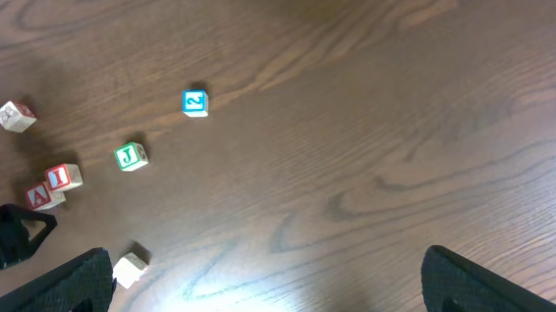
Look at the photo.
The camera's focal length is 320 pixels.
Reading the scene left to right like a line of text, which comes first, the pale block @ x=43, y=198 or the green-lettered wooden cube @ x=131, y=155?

the pale block

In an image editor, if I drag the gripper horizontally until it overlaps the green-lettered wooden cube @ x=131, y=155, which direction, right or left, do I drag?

left

